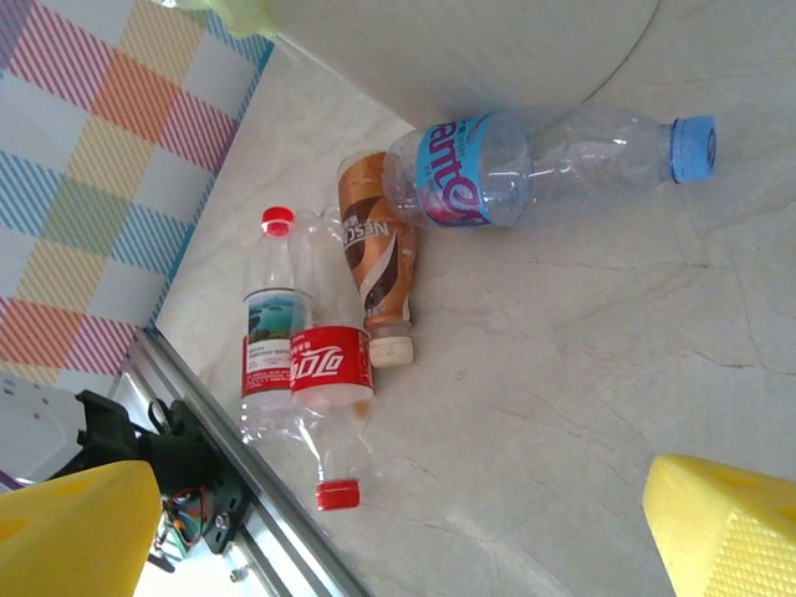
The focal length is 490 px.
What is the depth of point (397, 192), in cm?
33.7
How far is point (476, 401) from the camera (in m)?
0.324
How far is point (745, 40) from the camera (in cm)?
27.2
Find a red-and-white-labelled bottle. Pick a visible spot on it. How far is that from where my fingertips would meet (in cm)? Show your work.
Where the fingertips would meet: at (400, 484), depth ≈ 9.3 cm
Red-and-white-labelled bottle: at (330, 363), depth ≈ 35.1 cm
Ahead = object depth - fingertip depth = 35.1 - 9.3 = 25.8 cm
Right of the fingertips ≈ -4.6 cm
Down from the fingertips ≈ 1.0 cm
Straight-line distance = √(ahead² + right² + down²) = √(25.8² + (-4.6)² + 1.0²) = 26.2 cm
